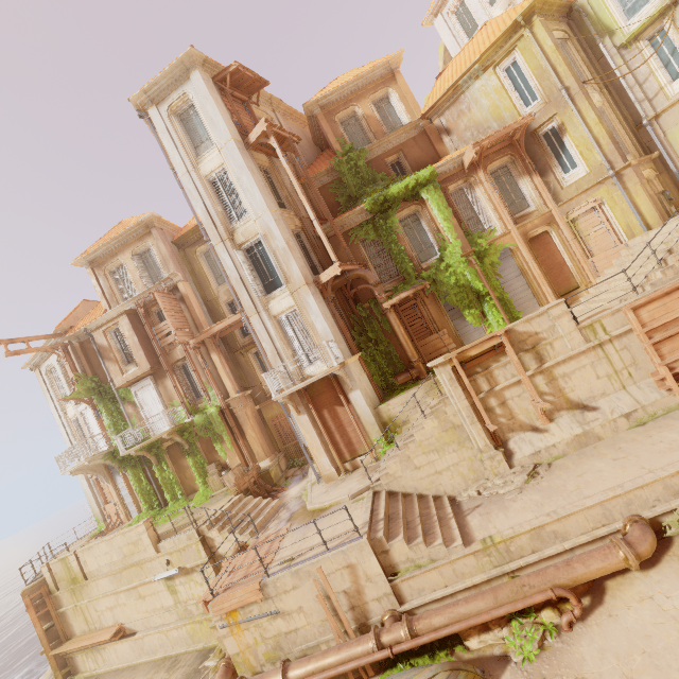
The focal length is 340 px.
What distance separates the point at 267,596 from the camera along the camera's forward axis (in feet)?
32.5

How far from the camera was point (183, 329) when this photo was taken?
2100 cm

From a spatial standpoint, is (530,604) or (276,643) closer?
(530,604)

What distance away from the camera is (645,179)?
48.6 ft

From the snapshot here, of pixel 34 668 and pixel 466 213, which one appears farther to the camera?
pixel 34 668

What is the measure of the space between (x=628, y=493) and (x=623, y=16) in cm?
2109

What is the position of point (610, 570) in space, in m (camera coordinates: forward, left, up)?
(7.85, -6.27, -5.33)

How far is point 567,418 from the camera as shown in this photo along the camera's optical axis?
1150 centimetres

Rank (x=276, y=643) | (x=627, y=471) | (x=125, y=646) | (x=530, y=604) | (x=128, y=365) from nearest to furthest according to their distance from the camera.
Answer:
(x=530, y=604) < (x=627, y=471) < (x=276, y=643) < (x=125, y=646) < (x=128, y=365)

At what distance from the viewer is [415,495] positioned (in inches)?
475

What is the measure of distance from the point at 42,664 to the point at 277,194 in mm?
45066

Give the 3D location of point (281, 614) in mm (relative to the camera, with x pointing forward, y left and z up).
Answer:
(9844, 1677, -7983)

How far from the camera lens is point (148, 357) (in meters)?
20.9

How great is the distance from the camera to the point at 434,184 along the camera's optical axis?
1695 cm

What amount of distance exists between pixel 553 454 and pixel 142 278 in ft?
75.7

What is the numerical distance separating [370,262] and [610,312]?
10.3m

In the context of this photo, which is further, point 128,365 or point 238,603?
point 128,365

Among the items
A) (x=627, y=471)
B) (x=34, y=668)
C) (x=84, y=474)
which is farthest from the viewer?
(x=34, y=668)

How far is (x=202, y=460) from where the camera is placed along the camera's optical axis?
20.4 meters

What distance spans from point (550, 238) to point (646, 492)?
42.2ft

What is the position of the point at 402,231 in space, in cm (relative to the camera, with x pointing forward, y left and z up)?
(1753, -326, 556)

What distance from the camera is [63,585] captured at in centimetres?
1733

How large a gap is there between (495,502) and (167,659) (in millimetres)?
15726
